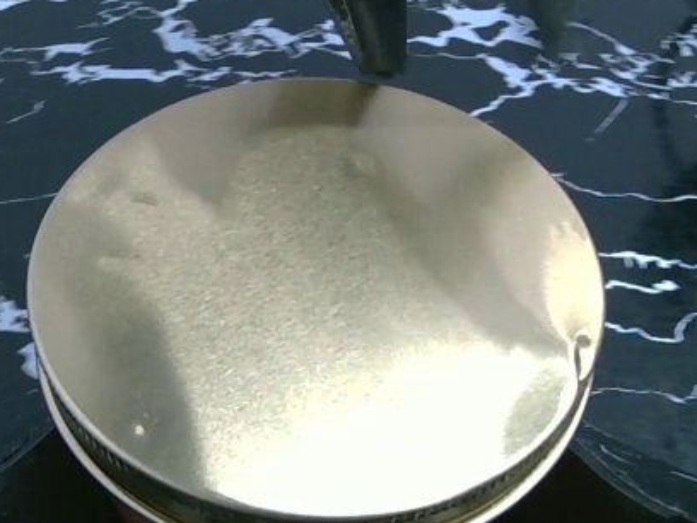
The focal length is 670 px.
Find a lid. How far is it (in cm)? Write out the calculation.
Position in the image: (315, 298)
Opposite edges: (29, 311), (602, 311)
Apparent span = 602 - 29 = 573 px
True span ≈ 7.8 cm
Depth = focal length · true span / apparent span = 670 · 7.8 / 573 = 9.1 cm
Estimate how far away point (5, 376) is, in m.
0.16
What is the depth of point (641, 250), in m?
0.19
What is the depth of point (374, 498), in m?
0.08
